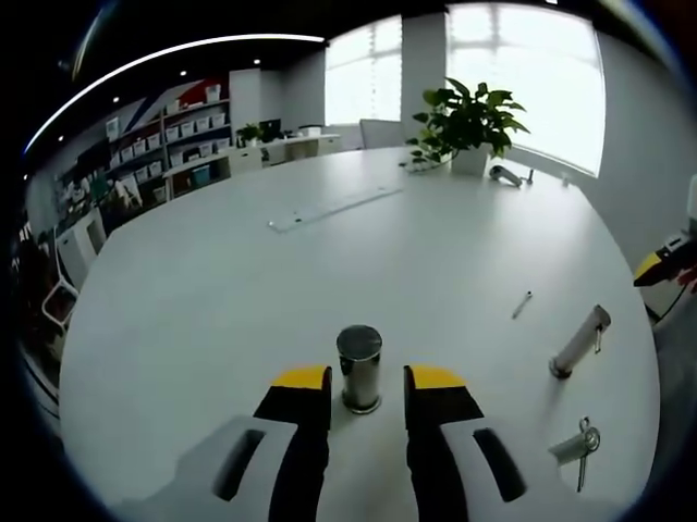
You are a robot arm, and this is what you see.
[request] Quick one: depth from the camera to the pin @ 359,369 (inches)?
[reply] 3.7 inches.
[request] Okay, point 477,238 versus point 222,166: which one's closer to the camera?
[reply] Point 477,238.
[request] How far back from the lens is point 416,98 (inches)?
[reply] 86.1 inches.
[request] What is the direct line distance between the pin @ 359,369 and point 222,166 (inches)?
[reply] 131.1 inches.
